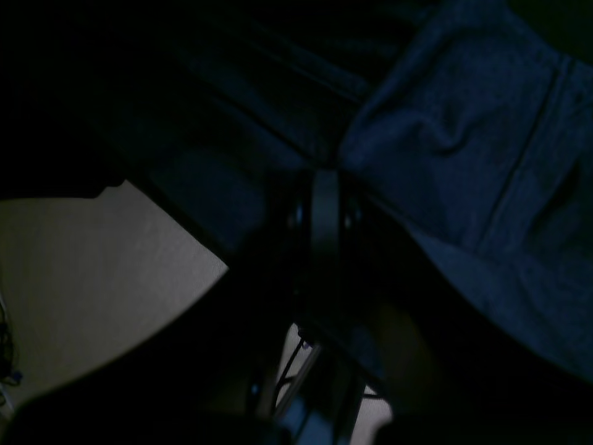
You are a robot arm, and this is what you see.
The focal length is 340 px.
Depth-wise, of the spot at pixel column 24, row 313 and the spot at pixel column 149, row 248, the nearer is the spot at pixel column 149, row 248.
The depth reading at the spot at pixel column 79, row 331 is one hundred forty-eight centimetres.
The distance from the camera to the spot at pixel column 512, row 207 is seventeen centimetres.
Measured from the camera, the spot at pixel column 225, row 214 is twenty-two centimetres away.
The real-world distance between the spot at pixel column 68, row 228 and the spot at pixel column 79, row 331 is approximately forty-three centimetres.
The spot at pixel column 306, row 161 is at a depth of twenty centimetres.
